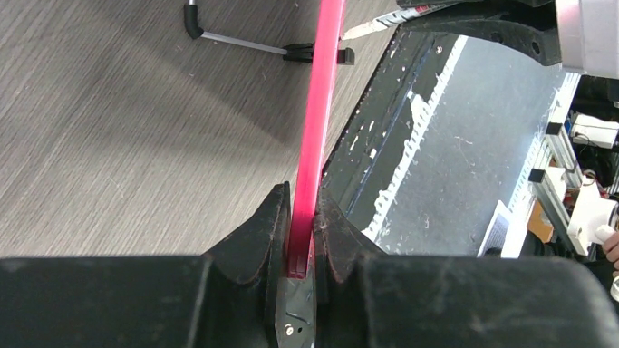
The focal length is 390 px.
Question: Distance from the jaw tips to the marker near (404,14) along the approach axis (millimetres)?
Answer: Roughly 174 millimetres.

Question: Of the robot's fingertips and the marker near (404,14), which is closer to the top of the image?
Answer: The marker near (404,14).

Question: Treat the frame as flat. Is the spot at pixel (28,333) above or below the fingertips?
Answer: Below.

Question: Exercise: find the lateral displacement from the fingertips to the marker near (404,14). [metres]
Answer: Right by 0.08 metres.

